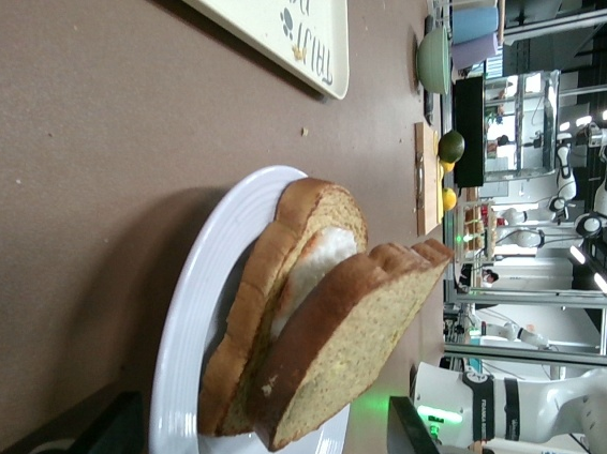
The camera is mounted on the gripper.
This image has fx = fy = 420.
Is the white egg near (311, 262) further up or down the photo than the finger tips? up
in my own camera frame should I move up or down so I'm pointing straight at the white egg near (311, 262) up
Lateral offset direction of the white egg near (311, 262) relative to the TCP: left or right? right
